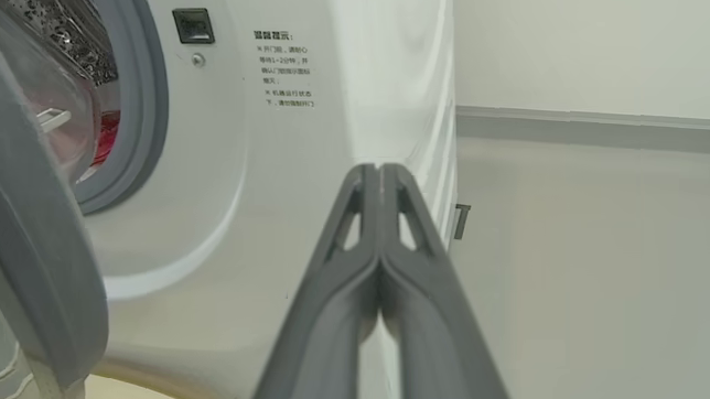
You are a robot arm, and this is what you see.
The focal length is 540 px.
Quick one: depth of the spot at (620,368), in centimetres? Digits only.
59.7
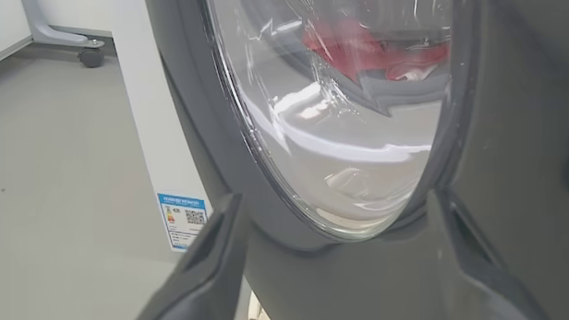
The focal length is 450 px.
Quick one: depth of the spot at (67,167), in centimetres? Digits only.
87.7
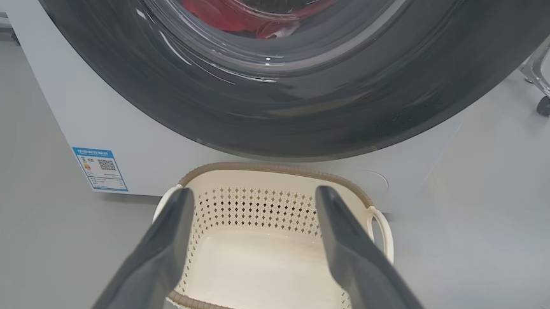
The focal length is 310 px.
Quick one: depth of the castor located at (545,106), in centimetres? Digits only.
93.2
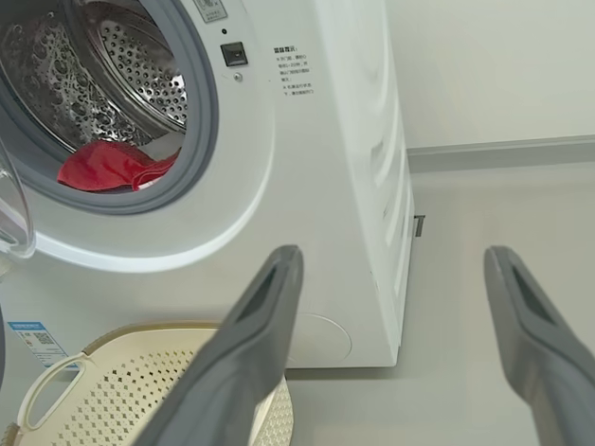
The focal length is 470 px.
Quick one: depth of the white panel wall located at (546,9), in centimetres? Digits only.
84.0
